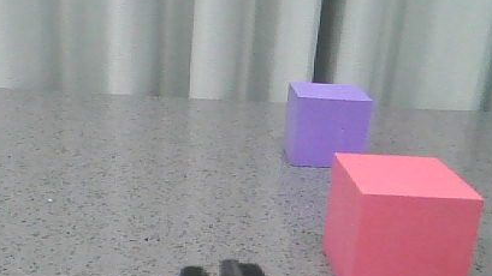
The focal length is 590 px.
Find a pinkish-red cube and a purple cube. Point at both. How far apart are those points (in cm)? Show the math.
Pinkish-red cube: at (402, 214), depth ≈ 28.8 cm
Purple cube: at (327, 115), depth ≈ 48.2 cm
Offset in the image plane ≈ 6.6 cm
Depth offset = 48.2 - 28.8 = 19.4 cm
Total distance = √(offset in the image plane² + depth offset²) = √(6.6² + 19.4²) = 20.5 cm
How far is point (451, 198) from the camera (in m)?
0.286
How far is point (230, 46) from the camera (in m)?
0.701
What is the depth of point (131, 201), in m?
0.407
